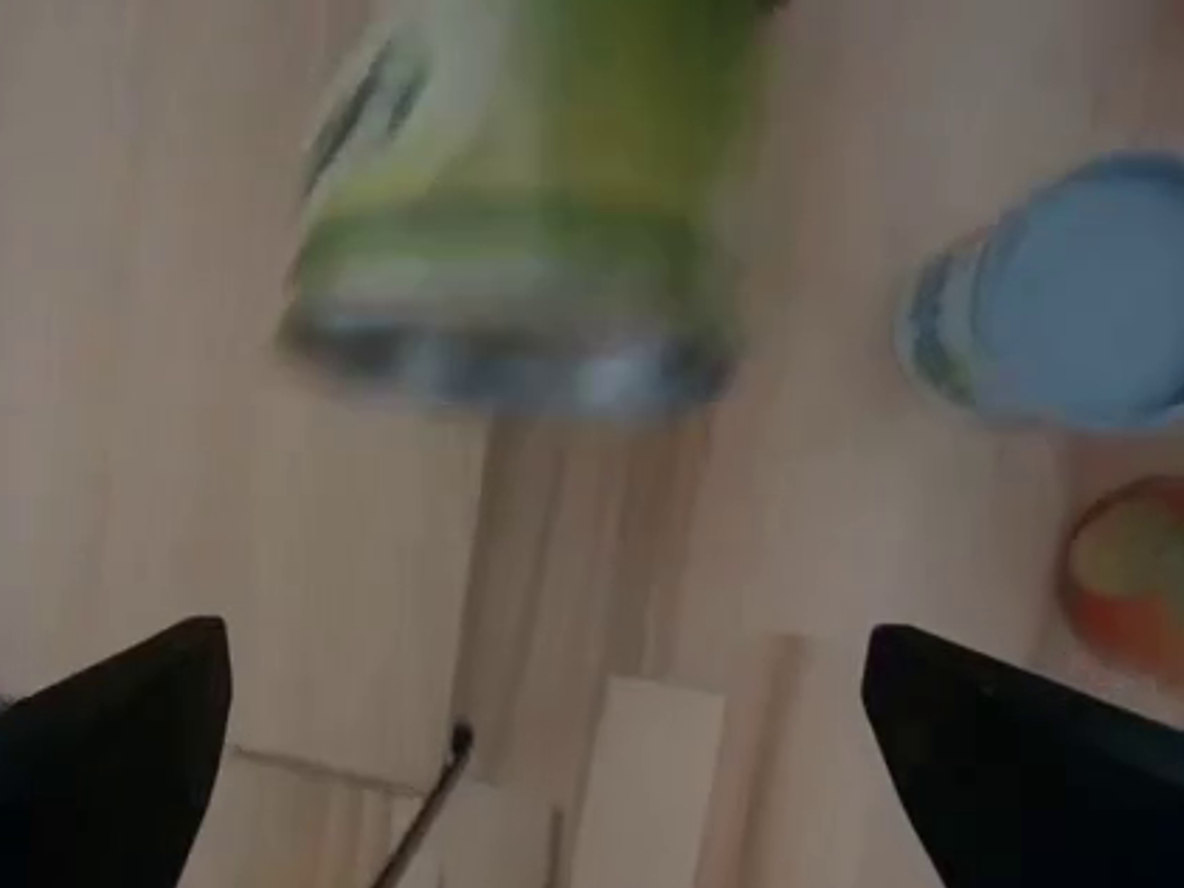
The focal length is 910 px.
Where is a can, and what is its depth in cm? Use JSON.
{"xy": [1089, 318], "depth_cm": 20.9}
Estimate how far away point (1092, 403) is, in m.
0.209
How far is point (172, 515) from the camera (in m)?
0.298
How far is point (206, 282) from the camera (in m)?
0.289
